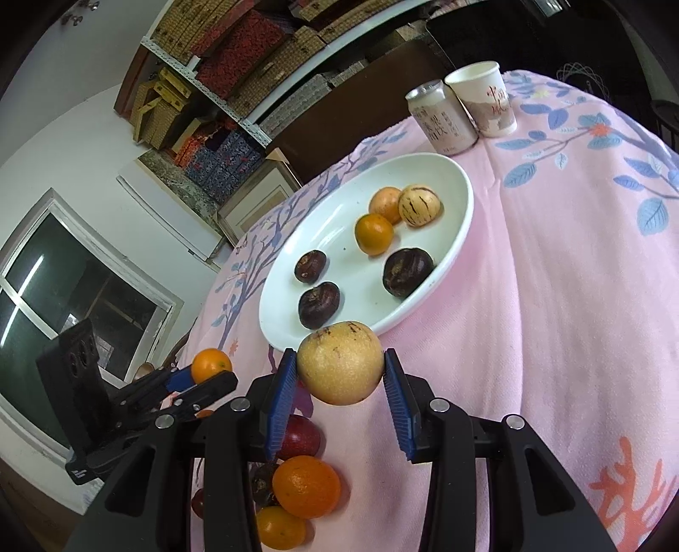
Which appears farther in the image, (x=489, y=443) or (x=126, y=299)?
(x=126, y=299)

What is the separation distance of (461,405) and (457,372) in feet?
0.07

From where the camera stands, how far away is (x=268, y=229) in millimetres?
575

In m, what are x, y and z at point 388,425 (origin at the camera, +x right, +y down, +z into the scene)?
(0.030, 0.088, 0.151)

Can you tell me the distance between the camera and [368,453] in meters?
0.15

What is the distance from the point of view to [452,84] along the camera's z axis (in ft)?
0.67

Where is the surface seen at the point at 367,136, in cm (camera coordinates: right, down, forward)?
(11.0, -64.8, 96.8)

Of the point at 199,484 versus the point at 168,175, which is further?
the point at 168,175

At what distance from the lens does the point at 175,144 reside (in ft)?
4.00

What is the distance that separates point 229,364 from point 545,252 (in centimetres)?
24.5

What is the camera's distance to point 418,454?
62mm

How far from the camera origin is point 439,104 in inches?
8.89

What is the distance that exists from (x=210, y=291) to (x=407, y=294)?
0.58 metres

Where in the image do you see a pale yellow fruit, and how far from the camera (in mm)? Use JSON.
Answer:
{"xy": [340, 361], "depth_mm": 103}

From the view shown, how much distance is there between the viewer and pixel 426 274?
17.3cm

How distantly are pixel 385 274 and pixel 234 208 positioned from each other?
1405 millimetres

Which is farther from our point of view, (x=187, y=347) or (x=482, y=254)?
(x=187, y=347)

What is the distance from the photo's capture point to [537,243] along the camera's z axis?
0.14 m
